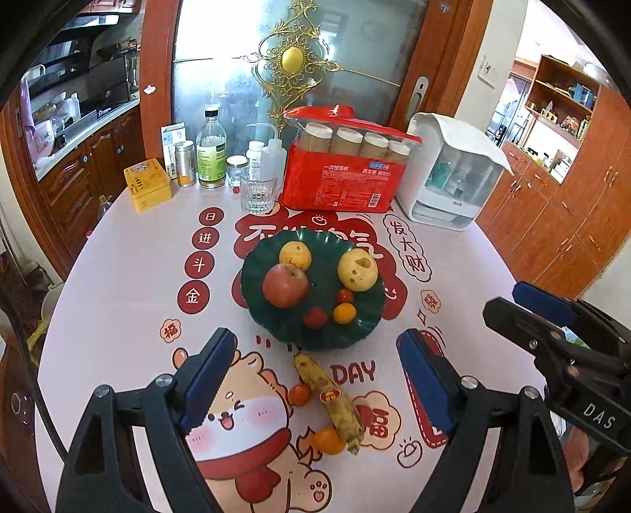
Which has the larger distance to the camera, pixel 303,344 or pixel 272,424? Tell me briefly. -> Comparing pixel 303,344 with pixel 272,424, the object at greater depth is pixel 303,344.
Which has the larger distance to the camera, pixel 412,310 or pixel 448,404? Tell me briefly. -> Comparing pixel 412,310 with pixel 448,404, the object at greater depth is pixel 412,310.
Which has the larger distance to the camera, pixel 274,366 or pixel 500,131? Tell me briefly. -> Comparing pixel 274,366 with pixel 500,131, the object at greater depth is pixel 500,131.
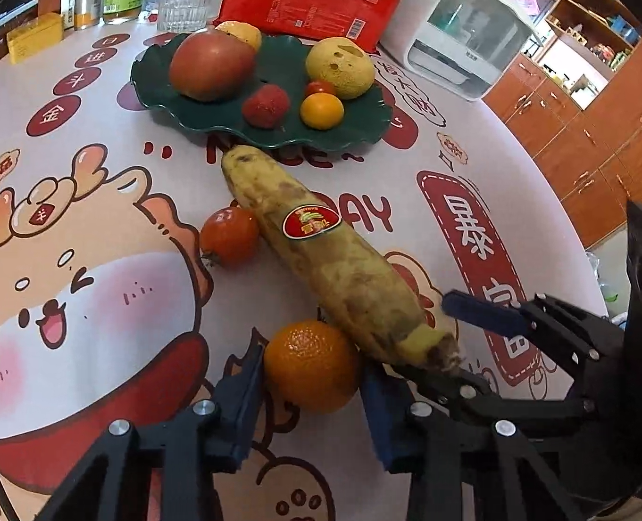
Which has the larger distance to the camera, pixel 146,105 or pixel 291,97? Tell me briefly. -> Comparing pixel 146,105 with pixel 291,97, the object at greater depth is pixel 291,97.
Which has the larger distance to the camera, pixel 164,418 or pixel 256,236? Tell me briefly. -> Comparing pixel 164,418 with pixel 256,236, the object at greater depth is pixel 256,236.
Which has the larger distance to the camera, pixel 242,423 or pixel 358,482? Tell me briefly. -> Comparing pixel 242,423 with pixel 358,482, the object at greater depth is pixel 358,482.
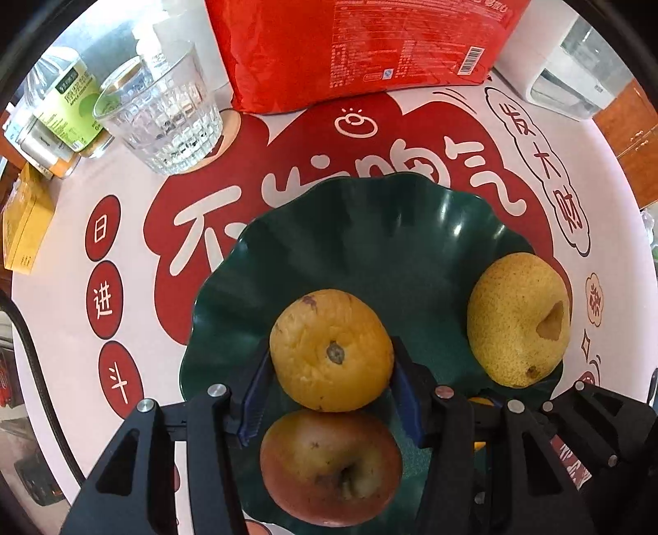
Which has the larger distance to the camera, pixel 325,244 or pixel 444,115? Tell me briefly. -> Comparing pixel 325,244 with pixel 444,115, the object at greater depth is pixel 444,115.
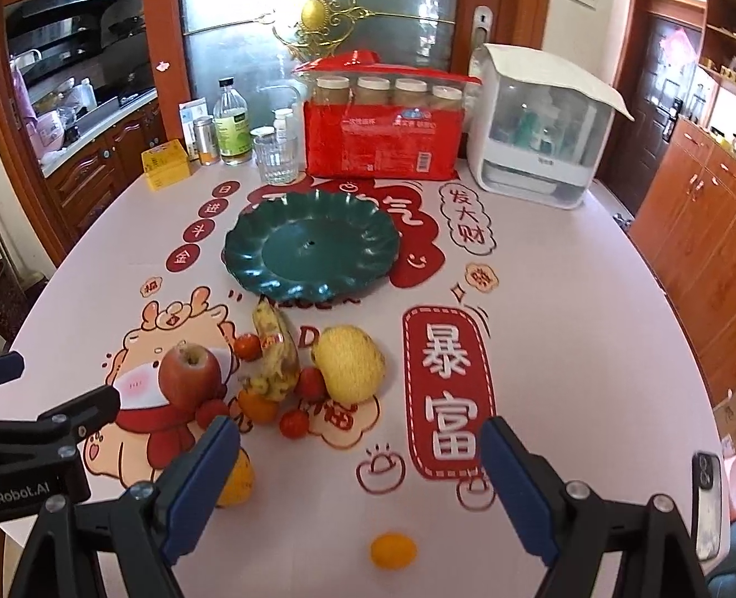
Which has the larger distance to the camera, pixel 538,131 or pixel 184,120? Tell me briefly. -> Comparing pixel 538,131 with pixel 184,120, the object at greater depth is pixel 184,120.
